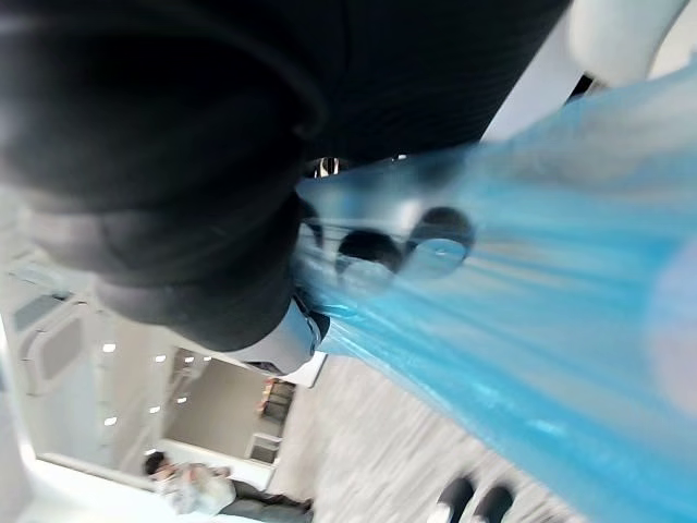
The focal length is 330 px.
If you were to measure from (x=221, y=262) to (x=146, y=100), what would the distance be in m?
0.03

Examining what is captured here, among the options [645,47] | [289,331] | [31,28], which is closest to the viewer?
[31,28]

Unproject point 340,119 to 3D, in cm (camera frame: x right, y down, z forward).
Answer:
(0.0, -2.8, 6.0)

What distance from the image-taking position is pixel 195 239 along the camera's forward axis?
0.05m

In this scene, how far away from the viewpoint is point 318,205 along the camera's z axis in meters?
0.11

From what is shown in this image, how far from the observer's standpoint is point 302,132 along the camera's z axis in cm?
5.6

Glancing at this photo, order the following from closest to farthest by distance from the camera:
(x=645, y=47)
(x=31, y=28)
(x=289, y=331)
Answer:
(x=31, y=28), (x=289, y=331), (x=645, y=47)

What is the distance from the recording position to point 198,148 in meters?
0.04

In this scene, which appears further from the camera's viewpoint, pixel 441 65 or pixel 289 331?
pixel 289 331

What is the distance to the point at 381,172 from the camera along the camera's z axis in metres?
0.10

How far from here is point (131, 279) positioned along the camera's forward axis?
0.06m

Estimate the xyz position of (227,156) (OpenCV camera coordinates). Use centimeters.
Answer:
(-1.6, -1.7, 4.6)

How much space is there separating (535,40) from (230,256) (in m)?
0.07

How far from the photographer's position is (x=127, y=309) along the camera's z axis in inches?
2.91

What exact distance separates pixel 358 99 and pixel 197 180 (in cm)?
3.1

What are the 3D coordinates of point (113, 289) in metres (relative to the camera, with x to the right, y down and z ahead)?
(-0.046, 0.003, 0.068)

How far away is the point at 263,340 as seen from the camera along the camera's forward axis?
0.10m

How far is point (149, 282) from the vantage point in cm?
6.2

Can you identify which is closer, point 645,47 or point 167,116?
point 167,116

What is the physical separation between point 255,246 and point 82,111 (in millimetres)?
32

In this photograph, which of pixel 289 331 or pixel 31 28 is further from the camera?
pixel 289 331
